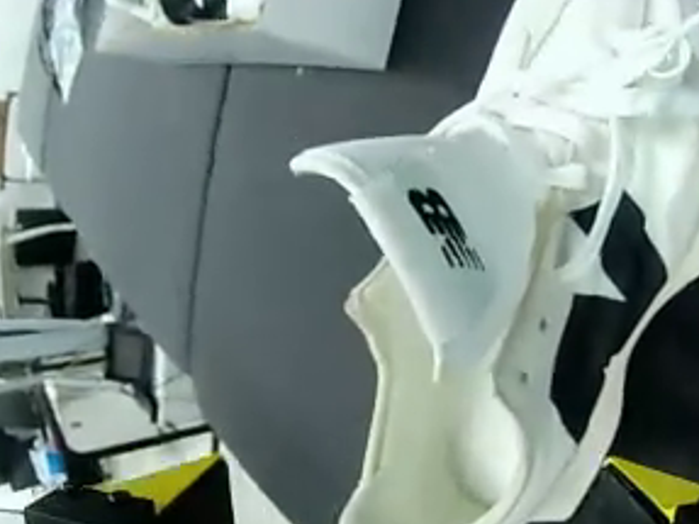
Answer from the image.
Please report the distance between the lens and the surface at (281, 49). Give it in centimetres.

From where the picture was taken, the surface at (281, 49) is about 31.4 cm away.

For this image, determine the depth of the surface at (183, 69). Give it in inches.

The depth of the surface at (183, 69) is 21.8 in.

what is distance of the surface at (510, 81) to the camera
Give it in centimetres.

The distance from the camera to the surface at (510, 81) is 16.4 cm.

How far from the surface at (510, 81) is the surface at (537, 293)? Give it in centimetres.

Straight-line distance, the surface at (537, 293) to the surface at (510, 81): 7.5 cm.

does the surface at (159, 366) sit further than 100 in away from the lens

No

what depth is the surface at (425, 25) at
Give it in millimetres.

The range from the camera to the surface at (425, 25) is 293 mm.

